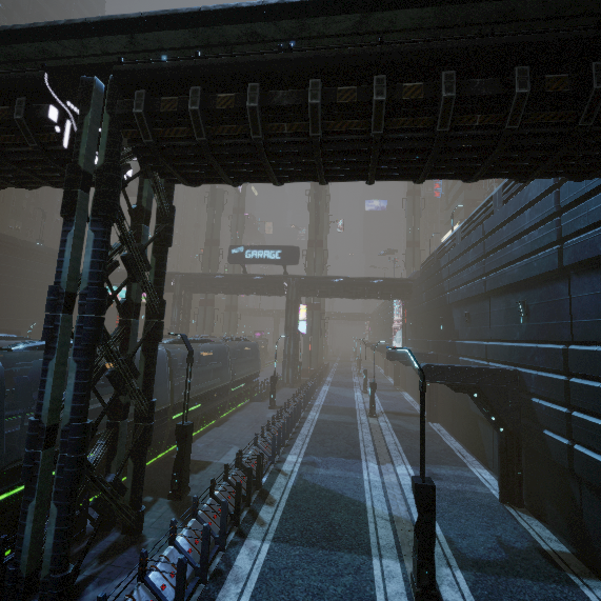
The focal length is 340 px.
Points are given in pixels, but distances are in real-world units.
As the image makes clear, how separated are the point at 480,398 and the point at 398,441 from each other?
7.89 m

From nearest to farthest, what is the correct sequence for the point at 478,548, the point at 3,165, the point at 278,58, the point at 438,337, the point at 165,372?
the point at 278,58 → the point at 3,165 → the point at 478,548 → the point at 165,372 → the point at 438,337

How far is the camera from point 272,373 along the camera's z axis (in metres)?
58.4

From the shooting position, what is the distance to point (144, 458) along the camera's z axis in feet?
32.5

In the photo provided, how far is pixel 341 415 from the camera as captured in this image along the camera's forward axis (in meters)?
25.5

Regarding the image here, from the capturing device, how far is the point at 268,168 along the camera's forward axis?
8594 millimetres

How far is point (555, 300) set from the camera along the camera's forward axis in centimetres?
1120

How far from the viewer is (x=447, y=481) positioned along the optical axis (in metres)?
14.6

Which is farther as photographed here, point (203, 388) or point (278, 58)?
point (203, 388)

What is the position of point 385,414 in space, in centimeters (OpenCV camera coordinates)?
(665, 881, 2662)

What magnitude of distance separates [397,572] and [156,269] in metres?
10.6

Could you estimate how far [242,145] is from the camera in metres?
7.89

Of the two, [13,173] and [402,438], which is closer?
[13,173]

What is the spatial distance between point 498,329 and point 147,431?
14.7 meters

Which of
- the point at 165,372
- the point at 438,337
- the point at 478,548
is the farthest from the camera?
the point at 438,337

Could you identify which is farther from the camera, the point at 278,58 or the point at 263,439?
the point at 263,439

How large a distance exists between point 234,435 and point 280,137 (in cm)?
1662

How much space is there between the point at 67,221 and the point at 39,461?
213 inches

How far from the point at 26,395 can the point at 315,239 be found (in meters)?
41.5

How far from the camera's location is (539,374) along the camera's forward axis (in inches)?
461

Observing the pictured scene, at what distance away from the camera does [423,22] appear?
6.51m

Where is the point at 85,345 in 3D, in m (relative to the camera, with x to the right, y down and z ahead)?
(-4.82, 1.00, 7.58)

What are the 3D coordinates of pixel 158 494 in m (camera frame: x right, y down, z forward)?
(-5.03, 6.83, 12.14)
